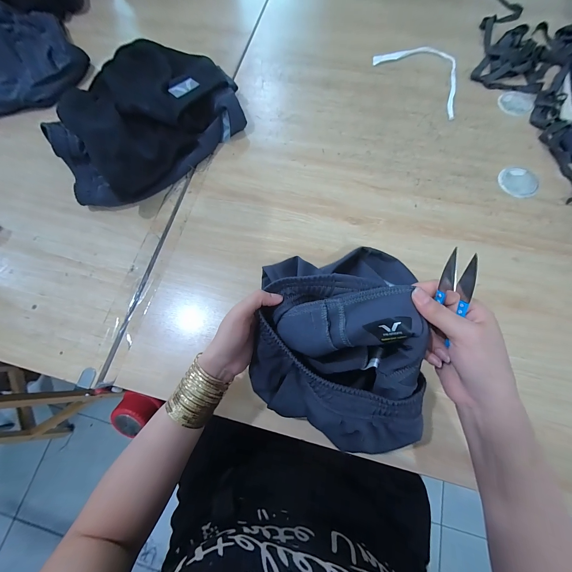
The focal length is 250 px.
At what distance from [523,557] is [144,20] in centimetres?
113.9

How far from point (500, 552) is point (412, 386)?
0.507 ft

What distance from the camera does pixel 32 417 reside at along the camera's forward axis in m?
0.96

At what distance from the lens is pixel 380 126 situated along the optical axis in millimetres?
498

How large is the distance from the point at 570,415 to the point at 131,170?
0.75 m

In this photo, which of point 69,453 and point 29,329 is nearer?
point 29,329

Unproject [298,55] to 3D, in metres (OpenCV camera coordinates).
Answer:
(0.029, -0.531, 0.576)

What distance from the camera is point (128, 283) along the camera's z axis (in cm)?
42.1

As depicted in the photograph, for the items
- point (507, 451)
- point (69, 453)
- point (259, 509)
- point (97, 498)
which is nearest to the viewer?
point (507, 451)

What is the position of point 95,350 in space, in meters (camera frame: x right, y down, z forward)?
(-0.296, 0.100, 0.387)

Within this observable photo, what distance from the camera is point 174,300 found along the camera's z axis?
410mm

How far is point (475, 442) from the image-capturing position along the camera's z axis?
0.743ft

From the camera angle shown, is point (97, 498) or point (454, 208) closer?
point (97, 498)

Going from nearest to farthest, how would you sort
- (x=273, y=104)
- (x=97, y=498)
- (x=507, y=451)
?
(x=507, y=451) < (x=97, y=498) < (x=273, y=104)

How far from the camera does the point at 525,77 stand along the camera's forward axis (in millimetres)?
522

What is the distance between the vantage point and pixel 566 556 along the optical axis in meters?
0.20

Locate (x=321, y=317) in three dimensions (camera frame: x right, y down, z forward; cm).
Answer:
(3.6, 3.2, 25.3)

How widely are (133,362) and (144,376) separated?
1.26 inches

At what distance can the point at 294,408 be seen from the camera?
1.008 ft

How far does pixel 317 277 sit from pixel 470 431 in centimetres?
19.9

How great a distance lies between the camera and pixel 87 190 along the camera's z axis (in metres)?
0.44

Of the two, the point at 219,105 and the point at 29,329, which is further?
the point at 219,105

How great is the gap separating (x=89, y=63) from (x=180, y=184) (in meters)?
0.41
